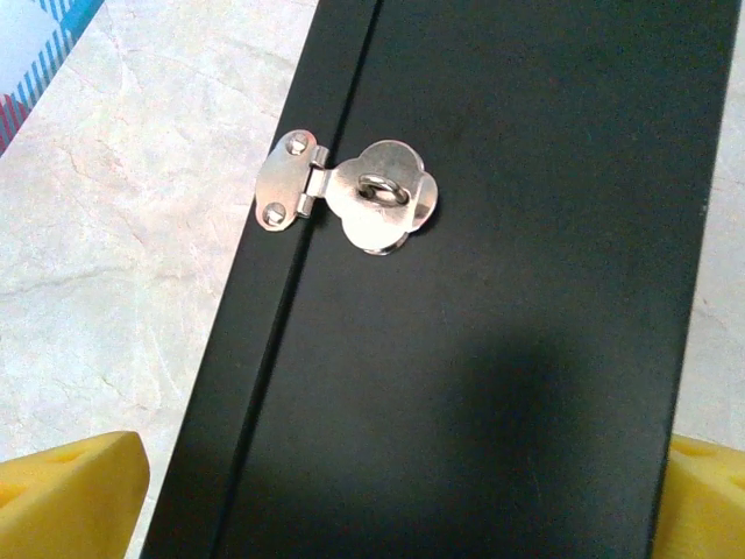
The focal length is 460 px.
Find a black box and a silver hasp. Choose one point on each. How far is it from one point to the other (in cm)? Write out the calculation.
Black box: pixel (489, 326), depth: about 8.1 cm
Silver hasp: pixel (349, 198), depth: about 9.1 cm
Offset in the image plane: about 3.5 cm
Depth offset = 9.1 - 8.1 = 1.0 cm
Total distance = sqrt(offset in the image plane^2 + depth offset^2) = sqrt(3.5^2 + 1.0^2) = 3.6 cm
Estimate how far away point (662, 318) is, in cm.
7.4
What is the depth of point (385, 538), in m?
0.079
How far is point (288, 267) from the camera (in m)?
0.092
